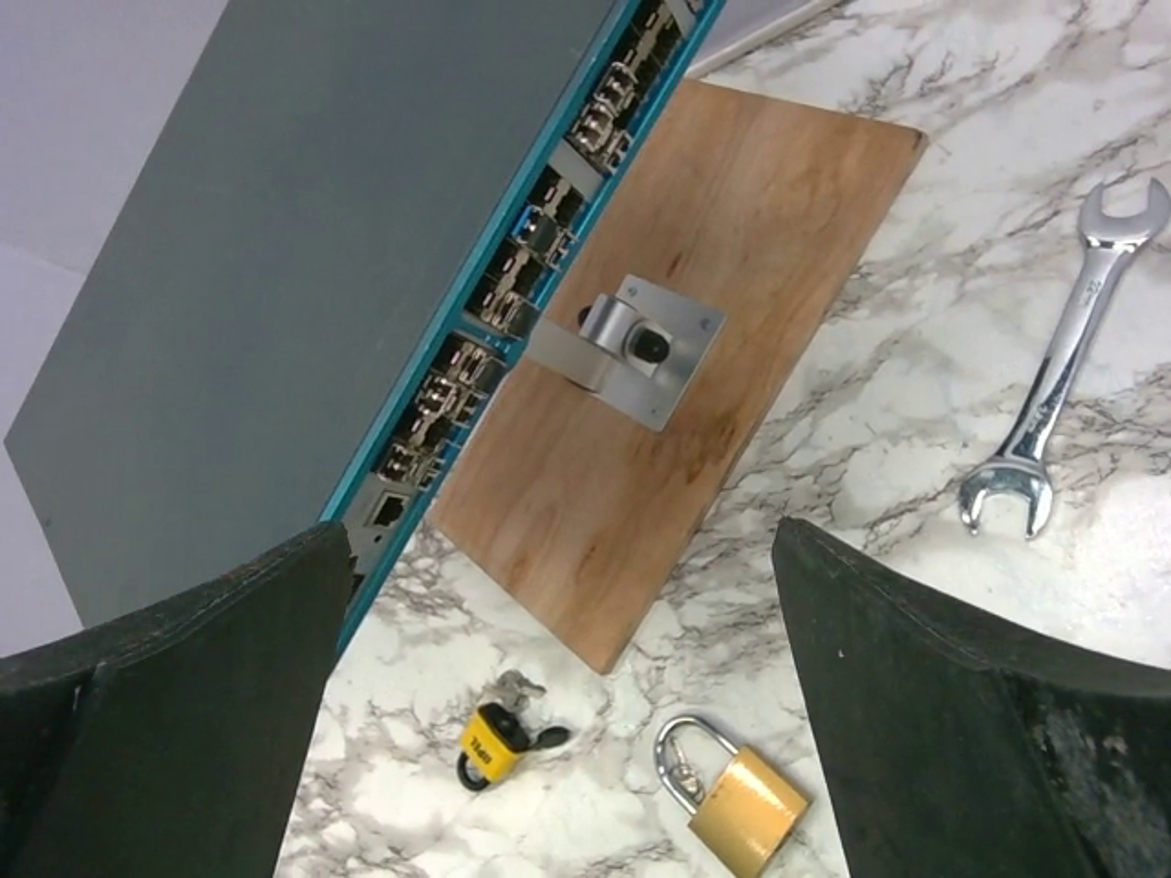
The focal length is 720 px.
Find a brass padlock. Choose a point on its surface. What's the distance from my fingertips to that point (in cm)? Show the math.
Where the fingertips would meet: at (560, 538), depth ~ 14.9 cm
Brass padlock: at (751, 813), depth ~ 43.5 cm
Ahead = object depth - fingertip depth = 43.5 - 14.9 = 28.6 cm
Right of the fingertips ~ 10.4 cm
Down from the fingertips ~ 20.6 cm
Straight-line distance = sqrt(ahead**2 + right**2 + down**2) = sqrt(28.6**2 + 10.4**2 + 20.6**2) = 36.7 cm
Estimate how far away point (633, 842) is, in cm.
48.7
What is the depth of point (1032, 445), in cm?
41.5
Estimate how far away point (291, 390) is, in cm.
27.9
